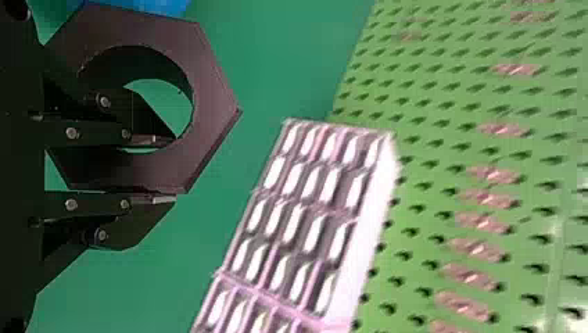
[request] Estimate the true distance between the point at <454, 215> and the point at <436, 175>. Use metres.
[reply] 0.089 m
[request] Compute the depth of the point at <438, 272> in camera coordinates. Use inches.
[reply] 21.0 in
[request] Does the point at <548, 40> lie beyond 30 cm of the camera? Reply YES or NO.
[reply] YES
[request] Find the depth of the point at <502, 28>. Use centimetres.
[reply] 68.6 cm
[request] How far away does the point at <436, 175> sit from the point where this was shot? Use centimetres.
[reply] 60.9 cm
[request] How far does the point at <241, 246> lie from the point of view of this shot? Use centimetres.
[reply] 53.7 cm
